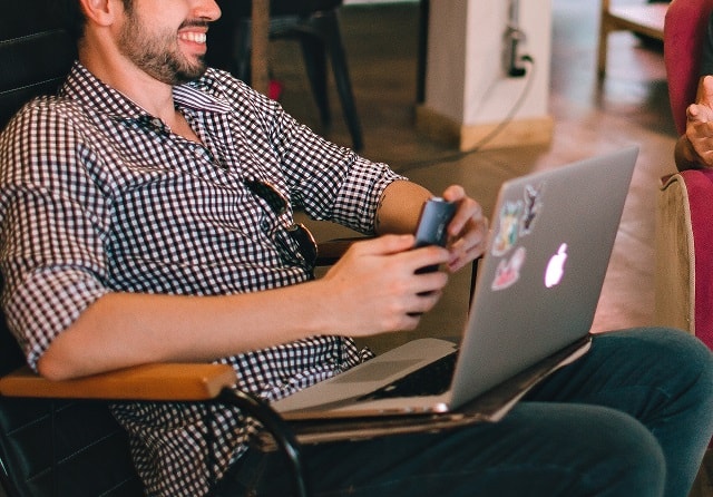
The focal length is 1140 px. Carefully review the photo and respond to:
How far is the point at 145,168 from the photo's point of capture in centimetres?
154

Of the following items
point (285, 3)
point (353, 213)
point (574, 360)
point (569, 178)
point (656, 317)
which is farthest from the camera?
point (285, 3)

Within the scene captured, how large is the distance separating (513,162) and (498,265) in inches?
127

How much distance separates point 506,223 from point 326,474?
396 millimetres

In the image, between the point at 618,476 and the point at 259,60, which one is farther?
the point at 259,60

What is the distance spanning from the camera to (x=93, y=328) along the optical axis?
132 cm

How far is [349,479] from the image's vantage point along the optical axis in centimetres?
137

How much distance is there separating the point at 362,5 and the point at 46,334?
6836 mm

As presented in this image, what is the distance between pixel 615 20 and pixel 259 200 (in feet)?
14.8

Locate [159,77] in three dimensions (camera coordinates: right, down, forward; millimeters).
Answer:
(-284, -247, 1638)

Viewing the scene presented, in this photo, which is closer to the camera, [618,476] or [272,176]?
[618,476]

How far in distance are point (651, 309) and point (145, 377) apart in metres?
2.02

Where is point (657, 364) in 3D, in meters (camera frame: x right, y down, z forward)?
(0.42, 0.16, 1.57)

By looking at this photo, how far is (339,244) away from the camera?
5.79 feet

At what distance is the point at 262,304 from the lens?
1359mm

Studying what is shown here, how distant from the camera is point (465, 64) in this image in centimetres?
450

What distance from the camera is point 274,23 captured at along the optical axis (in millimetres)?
4340

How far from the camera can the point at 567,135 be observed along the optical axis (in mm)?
4781

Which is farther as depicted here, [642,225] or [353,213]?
[642,225]

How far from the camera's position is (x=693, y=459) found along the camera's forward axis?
155 cm

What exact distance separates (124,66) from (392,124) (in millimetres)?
3367

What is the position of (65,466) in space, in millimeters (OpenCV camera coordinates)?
(-403, 301, 1569)

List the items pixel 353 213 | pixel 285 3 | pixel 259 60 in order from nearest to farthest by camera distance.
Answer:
pixel 353 213, pixel 259 60, pixel 285 3
